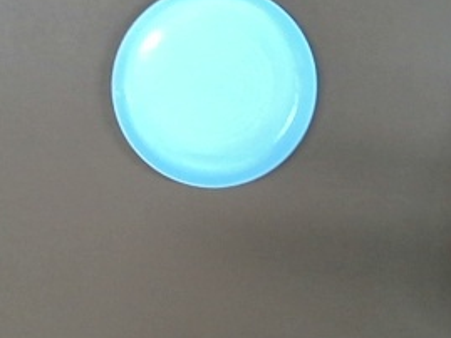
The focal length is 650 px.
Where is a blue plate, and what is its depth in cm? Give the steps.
Pixel: (215, 82)
Endpoints: (141, 159), (287, 13)
Span in pixels = √((287 − 141)² + (159 − 13)²) = 206 px
Actual span ≈ 18.8 cm
Distance = focal length × actual span / span in pixels = 650 × 18.8 / 206 = 59.3 cm
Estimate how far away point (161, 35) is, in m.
0.603
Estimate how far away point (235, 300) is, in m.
0.633
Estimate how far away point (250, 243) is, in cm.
62.6
